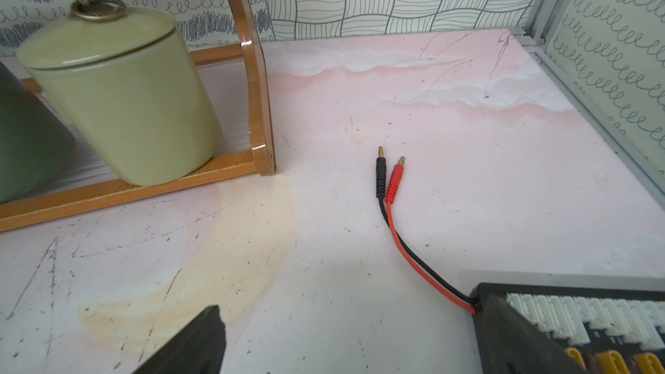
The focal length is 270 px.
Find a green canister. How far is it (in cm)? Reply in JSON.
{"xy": [110, 63], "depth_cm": 13.9}
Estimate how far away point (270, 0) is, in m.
0.370
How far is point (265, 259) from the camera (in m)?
0.183
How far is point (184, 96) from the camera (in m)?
0.173
